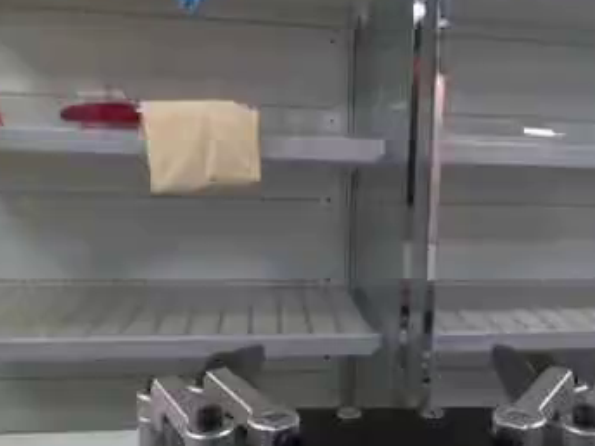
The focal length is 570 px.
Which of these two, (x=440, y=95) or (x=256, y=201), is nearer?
(x=440, y=95)

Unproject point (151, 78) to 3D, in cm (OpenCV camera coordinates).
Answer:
(-34.3, -34.3, 138.4)

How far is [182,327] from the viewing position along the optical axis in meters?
1.11

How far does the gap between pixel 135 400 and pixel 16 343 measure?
1.492 feet

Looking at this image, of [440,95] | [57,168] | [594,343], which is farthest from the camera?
[57,168]

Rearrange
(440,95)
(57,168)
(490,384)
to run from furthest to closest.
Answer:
(490,384), (57,168), (440,95)

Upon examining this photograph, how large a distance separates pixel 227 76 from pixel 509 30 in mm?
731

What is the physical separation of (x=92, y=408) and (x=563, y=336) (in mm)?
1081

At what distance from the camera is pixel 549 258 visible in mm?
1478

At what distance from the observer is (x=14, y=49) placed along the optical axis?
1352mm

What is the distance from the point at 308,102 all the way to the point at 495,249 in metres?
0.62

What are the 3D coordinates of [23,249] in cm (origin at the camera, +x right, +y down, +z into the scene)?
(-62.9, 6.2, 137.2)

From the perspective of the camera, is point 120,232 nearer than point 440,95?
No

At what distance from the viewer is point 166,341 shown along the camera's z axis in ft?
3.43

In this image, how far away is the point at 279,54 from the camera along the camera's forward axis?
1402 millimetres

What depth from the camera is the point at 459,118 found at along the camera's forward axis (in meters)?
1.44

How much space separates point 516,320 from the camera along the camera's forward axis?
3.868 feet

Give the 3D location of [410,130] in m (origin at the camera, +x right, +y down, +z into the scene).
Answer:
(0.189, -0.154, 0.935)

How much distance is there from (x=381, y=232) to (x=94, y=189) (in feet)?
2.27

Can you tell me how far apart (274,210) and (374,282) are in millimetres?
373

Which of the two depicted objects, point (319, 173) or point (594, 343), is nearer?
point (594, 343)

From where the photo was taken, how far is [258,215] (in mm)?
1411

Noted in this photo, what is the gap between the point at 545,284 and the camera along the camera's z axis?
1.47 meters
